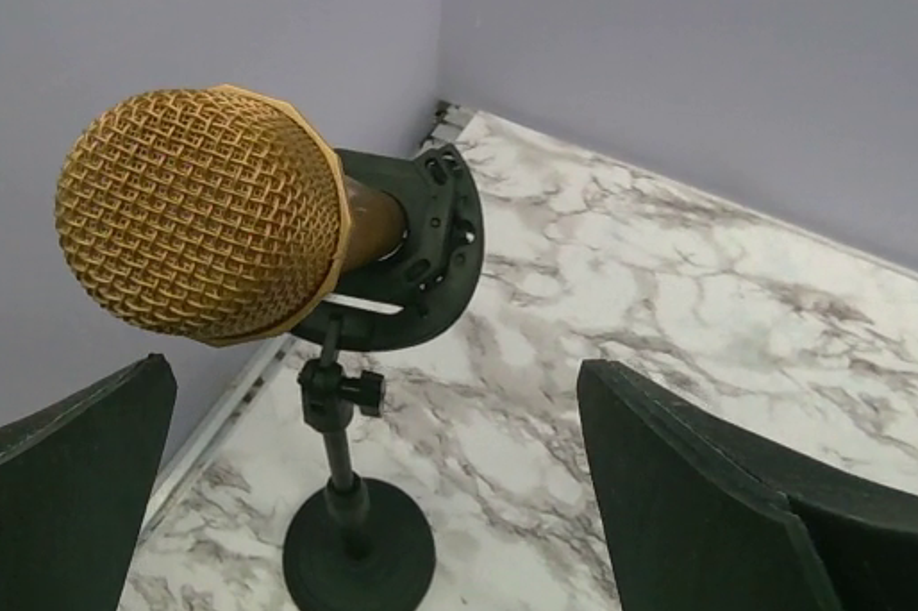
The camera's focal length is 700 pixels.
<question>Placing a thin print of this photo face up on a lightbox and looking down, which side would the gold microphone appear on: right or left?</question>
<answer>left</answer>
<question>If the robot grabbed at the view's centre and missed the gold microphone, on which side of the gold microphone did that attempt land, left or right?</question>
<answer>right</answer>
